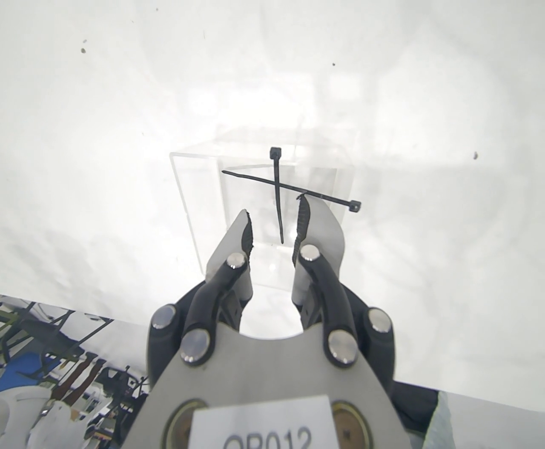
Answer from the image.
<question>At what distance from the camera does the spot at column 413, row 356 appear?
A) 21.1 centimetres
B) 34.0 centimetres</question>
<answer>A</answer>
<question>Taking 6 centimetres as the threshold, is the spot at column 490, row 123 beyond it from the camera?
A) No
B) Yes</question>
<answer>B</answer>
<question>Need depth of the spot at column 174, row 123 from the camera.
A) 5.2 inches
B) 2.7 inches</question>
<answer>A</answer>
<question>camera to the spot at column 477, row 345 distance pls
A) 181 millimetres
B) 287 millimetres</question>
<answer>A</answer>
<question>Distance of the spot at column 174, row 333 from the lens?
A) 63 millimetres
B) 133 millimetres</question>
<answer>A</answer>
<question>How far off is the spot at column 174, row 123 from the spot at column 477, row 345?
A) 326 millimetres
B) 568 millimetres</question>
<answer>A</answer>
